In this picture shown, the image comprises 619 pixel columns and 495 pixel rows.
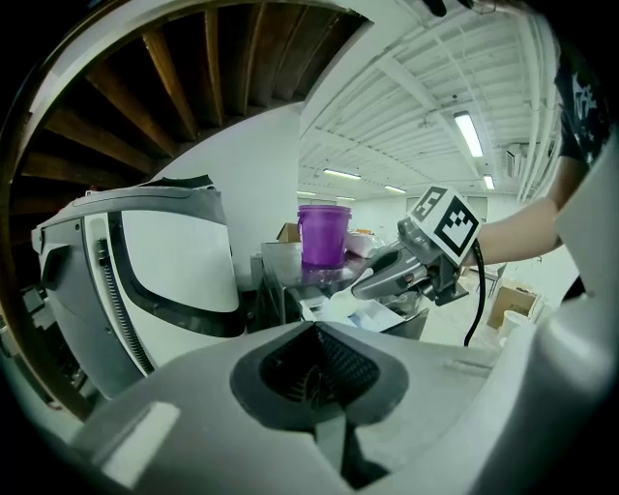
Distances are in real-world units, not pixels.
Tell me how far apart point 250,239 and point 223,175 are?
738mm

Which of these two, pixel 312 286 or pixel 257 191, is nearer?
pixel 312 286

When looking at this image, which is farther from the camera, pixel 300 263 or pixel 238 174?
pixel 238 174

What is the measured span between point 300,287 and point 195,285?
0.919 feet

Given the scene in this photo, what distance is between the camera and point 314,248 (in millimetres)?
408

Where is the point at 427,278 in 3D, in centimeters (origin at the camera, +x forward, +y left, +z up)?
(17.6, -16.9, -4.5)

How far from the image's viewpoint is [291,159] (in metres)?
1.59

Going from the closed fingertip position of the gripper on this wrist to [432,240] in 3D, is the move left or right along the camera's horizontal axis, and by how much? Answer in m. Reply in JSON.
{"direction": "right", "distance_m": 0.124}

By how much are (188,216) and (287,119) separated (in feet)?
6.08

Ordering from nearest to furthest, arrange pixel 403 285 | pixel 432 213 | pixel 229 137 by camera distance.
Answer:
pixel 432 213
pixel 403 285
pixel 229 137

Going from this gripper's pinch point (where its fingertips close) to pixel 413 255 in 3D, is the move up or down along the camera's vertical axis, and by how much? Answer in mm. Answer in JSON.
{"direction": "up", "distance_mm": 44}

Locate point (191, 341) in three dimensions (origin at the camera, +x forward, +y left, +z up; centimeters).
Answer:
(28.4, 32.1, -25.1)

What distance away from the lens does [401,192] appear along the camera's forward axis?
486.8 cm

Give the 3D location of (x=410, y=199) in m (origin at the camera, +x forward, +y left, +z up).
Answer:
(4.889, -3.872, 1.898)

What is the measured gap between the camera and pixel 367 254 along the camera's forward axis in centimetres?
49.3

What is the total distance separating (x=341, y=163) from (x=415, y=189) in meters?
3.23

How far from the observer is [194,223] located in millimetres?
302

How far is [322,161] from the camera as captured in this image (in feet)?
11.37

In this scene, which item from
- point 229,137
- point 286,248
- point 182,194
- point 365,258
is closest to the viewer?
point 182,194

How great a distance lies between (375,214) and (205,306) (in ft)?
21.57

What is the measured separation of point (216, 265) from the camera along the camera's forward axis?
1.222 ft

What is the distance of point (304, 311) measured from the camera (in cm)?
27.8

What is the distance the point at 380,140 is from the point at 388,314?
3168 millimetres

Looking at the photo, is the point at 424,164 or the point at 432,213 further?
the point at 424,164

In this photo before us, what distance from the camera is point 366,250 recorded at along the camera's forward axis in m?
0.50

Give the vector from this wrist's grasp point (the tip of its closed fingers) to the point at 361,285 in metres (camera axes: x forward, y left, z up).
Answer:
(0.091, -0.064, -0.001)

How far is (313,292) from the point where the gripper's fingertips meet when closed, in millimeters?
193
